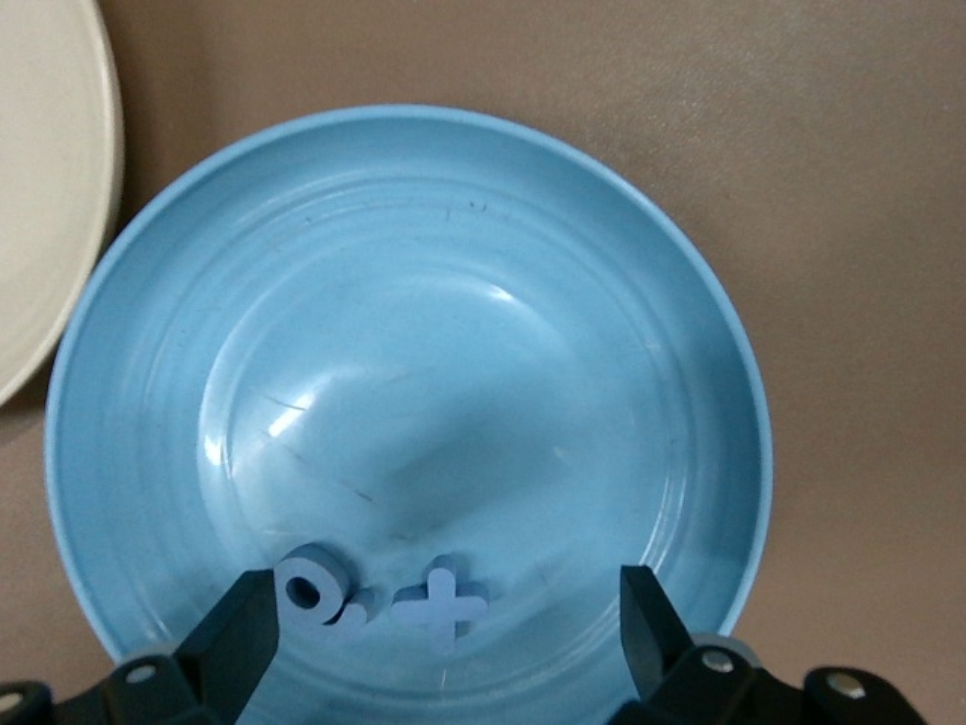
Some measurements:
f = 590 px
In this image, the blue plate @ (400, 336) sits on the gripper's left.
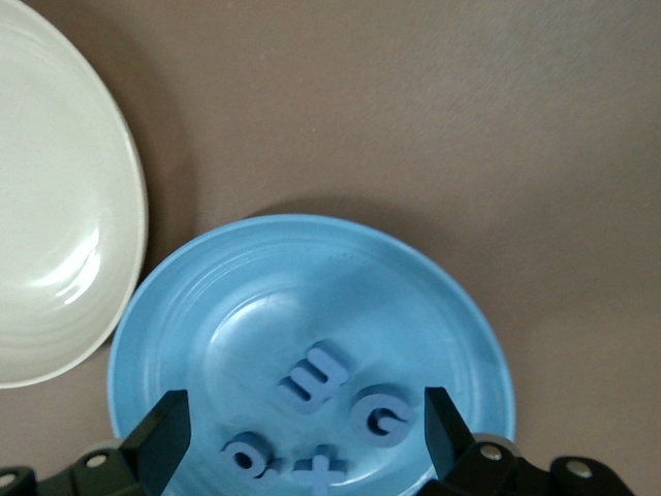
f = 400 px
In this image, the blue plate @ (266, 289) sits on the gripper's left.
